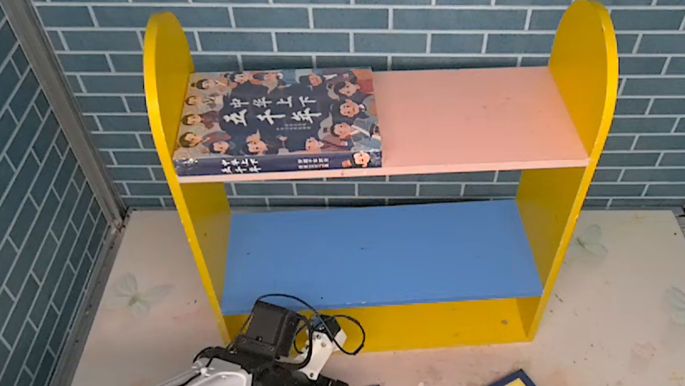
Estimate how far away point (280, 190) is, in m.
1.26
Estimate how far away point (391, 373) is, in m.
1.01
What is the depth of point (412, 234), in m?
1.03
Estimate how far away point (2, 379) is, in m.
0.91
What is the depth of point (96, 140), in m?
1.14
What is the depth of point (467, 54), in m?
1.01
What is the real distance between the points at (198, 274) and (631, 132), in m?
0.82
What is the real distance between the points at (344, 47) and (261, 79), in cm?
27.1
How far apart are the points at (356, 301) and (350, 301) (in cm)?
1.0
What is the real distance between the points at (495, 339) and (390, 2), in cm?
57.6
